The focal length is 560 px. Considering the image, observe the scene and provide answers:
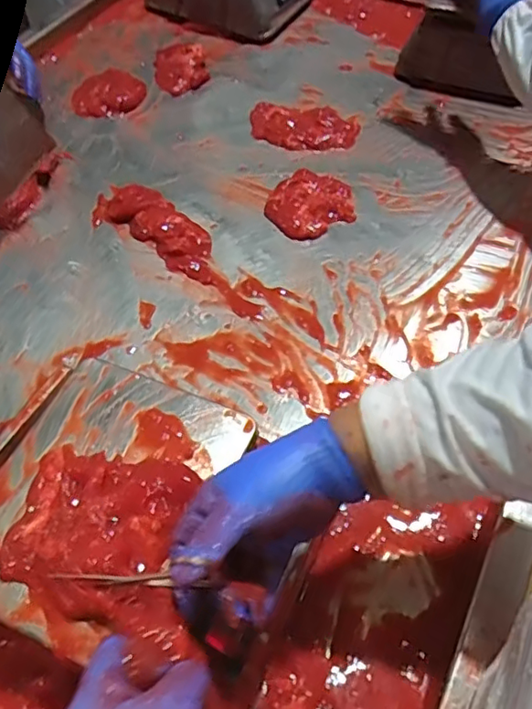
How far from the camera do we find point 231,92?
98.5 cm

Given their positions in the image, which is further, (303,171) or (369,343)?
(303,171)

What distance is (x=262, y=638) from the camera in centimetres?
47.7

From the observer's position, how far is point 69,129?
0.93 meters

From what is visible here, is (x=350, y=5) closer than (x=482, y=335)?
No

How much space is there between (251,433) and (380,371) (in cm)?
22.7

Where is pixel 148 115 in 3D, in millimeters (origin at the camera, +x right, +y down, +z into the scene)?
(-201, -410, 966)

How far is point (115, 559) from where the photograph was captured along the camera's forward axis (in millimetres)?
418

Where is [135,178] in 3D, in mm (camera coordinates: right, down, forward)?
(-202, -273, 875)

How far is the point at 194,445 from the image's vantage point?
48.6cm

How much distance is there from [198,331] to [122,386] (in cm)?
20.7

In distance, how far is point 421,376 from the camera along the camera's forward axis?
0.39 metres

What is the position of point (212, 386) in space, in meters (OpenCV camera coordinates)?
(-0.064, 0.039, 0.670)

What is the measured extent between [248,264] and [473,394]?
0.48m

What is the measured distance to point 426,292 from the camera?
722 mm

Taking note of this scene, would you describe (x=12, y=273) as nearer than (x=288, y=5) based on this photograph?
Yes

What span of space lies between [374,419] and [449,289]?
405 mm

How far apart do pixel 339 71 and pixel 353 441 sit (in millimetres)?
852

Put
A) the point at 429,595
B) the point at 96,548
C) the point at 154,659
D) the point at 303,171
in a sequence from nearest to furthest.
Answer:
the point at 154,659
the point at 96,548
the point at 429,595
the point at 303,171

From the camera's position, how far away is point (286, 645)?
1.593 feet

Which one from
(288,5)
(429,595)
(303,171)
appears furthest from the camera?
(288,5)

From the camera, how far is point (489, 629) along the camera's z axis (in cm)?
46.5

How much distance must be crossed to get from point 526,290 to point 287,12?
0.73 meters
